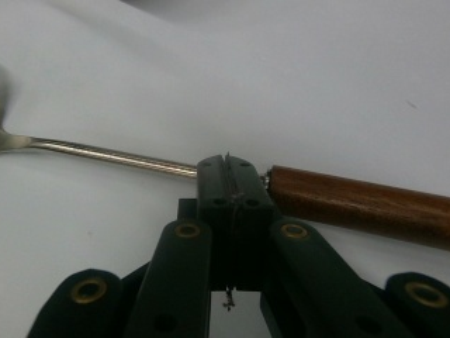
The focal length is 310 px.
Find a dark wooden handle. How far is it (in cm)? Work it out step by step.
Pixel: (380, 207)
Edges: (375, 233), (385, 186)
Apparent span = √((385 - 375)² + (233 - 186)²) = 48 px
Real span ≈ 1.8 cm
Distance from the camera = focal length · real span / apparent span = 310 · 1.8 / 48 = 11.6 cm
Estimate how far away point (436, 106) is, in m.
0.14
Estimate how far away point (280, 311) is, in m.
0.07
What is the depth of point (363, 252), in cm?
11.8
